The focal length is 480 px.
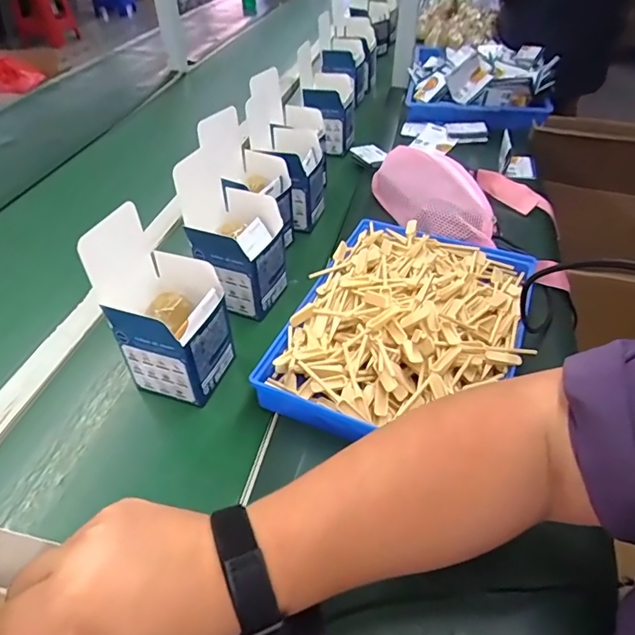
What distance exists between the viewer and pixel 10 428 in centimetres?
48.5

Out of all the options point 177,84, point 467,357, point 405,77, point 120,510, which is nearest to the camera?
point 120,510

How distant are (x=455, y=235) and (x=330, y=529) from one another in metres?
0.458

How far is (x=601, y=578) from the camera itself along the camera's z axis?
1.175 feet

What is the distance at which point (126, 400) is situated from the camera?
0.509 m

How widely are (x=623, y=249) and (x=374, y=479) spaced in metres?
1.038

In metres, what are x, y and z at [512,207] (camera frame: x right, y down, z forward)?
(0.314, -0.177, 0.778)

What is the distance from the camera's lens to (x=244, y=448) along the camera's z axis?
1.614ft

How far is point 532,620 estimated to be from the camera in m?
0.348

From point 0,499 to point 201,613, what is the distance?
0.288 m

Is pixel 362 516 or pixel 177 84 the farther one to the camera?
pixel 177 84

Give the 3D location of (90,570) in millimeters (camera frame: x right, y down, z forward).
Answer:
(-108, 120, 230)

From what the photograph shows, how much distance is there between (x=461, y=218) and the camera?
2.113 ft

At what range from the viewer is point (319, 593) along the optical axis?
0.908 feet

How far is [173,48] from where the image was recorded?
48.71 inches

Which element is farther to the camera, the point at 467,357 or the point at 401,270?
the point at 401,270

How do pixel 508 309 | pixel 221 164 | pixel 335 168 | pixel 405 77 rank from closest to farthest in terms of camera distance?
pixel 508 309 → pixel 221 164 → pixel 335 168 → pixel 405 77

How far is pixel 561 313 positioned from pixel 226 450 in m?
0.438

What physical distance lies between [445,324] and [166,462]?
30.2cm

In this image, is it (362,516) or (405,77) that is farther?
(405,77)

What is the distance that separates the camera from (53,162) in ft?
3.080

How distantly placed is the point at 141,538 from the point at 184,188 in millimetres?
376

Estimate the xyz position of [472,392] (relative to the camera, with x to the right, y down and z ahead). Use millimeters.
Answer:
(100, 49, 314)
